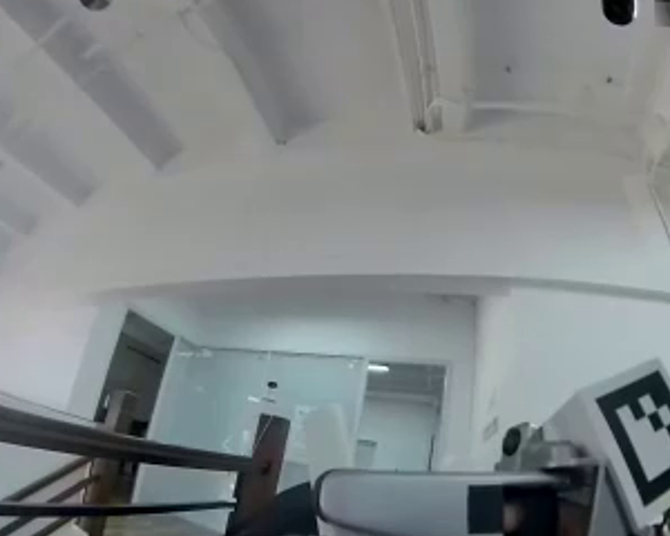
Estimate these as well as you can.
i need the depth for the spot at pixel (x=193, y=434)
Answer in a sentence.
From the viewpoint of this photo, the spot at pixel (x=193, y=434) is 3.54 m away.
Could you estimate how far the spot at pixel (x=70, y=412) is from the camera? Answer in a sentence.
The distance from the camera to the spot at pixel (x=70, y=412) is 2.45 m.
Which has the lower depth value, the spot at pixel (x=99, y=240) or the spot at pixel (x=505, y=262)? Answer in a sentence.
From the camera's viewpoint, the closer of the spot at pixel (x=99, y=240) and the spot at pixel (x=505, y=262) is the spot at pixel (x=505, y=262).
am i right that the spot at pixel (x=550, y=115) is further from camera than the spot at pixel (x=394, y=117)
Nope
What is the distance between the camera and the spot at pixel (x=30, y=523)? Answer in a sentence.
The estimated depth of the spot at pixel (x=30, y=523) from the camera is 1.16 m.
